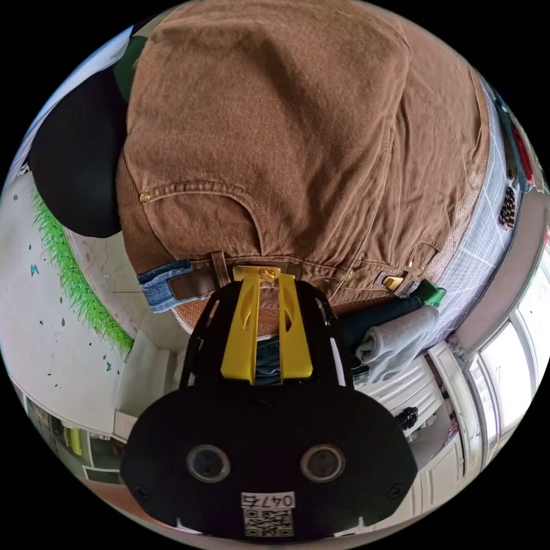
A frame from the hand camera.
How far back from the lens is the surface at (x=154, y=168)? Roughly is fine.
Somewhere near 0.13 meters.
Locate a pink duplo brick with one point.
This photo doesn't show any pink duplo brick.
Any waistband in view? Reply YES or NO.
YES
